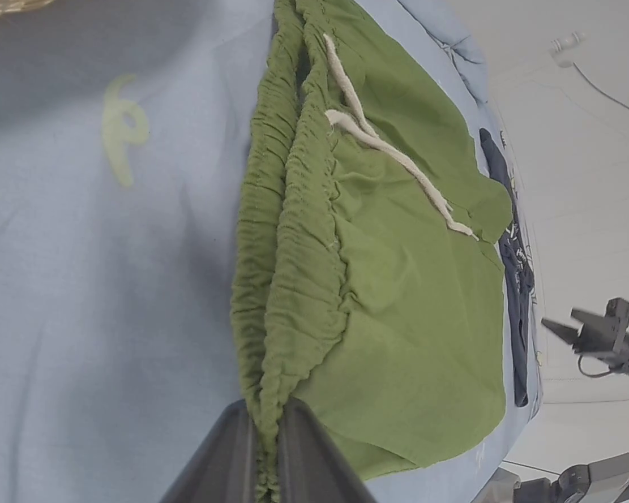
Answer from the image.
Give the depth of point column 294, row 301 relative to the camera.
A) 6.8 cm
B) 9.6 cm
B)
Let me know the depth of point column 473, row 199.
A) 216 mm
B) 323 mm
B)
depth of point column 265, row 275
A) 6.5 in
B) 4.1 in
B)
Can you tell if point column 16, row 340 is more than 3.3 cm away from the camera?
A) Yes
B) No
A)
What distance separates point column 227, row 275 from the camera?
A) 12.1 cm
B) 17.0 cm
A)
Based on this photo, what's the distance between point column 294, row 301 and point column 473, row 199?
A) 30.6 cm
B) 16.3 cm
A)
